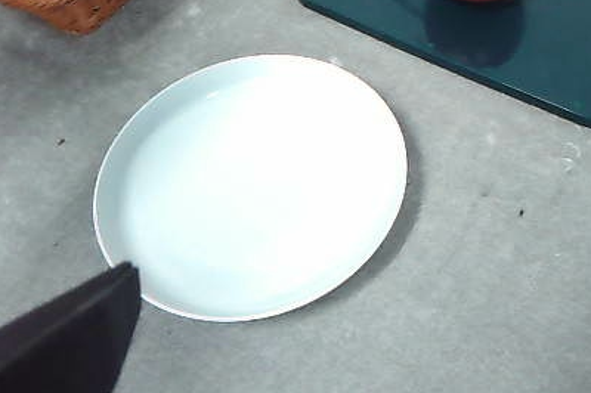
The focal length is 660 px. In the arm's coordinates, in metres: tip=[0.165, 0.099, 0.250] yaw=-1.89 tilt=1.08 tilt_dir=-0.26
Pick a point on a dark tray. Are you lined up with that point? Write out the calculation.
Dark tray: at (576, 42)
Spot straight below the gripper: below the picture
Offset right in the picture: about 0.112 m
Offset up in the picture: about 0.289 m
Picture right, in the arm's axes = (cos(yaw), sin(yaw)) = (cos(-1.89), sin(-1.89)) = (-0.314, -0.949)
Picture up, in the arm's axes = (-sin(yaw), cos(yaw)) = (0.949, -0.314)
Move = offset right * picture right + offset up * picture up = 0.112 * (-0.314, -0.949) + 0.289 * (0.949, -0.314) = (0.239, -0.197) m
Target = tip + move = (0.165, 0.099) + (0.239, -0.197) = (0.404, -0.098) m
Length of the move = sqrt(0.239^2 + (-0.197)^2) = 0.310 m
Lined up (within 0.02 m)? 0.310 >= 0.02, so no
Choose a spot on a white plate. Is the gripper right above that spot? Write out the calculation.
White plate: at (251, 183)
Spot straight below the gripper: below the picture
Offset right in the picture: about -0.103 m
Offset up in the picture: about 0.179 m
Picture right, in the arm's axes = (cos(yaw), sin(yaw)) = (cos(-1.89), sin(-1.89)) = (-0.314, -0.949)
Picture up, in the arm's axes = (-sin(yaw), cos(yaw)) = (0.949, -0.314)
Move = offset right * picture right + offset up * picture up = -0.103 * (-0.314, -0.949) + 0.179 * (0.949, -0.314) = (0.202, 0.042) m
Target = tip + move = (0.165, 0.099) + (0.202, 0.042) = (0.367, 0.141) m
Length of the move = sqrt(0.202^2 + 0.042^2) = 0.206 m
Lined up (within 0.02 m)? 0.206 >= 0.02, so no
